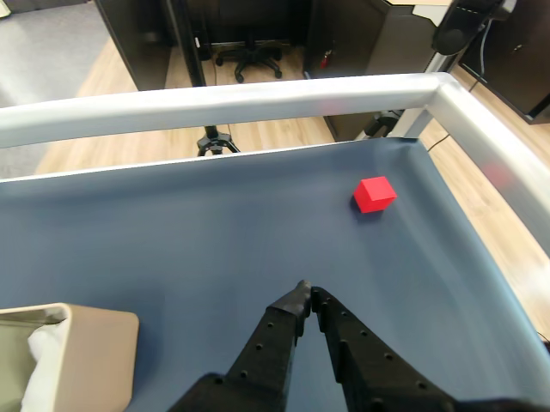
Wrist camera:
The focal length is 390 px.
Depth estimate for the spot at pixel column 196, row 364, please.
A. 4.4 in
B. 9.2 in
B
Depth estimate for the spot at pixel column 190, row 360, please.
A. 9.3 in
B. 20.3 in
A
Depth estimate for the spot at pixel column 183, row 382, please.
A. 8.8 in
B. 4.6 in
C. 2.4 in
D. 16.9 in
A
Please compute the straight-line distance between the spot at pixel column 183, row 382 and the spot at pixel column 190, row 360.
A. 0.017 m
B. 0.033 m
A
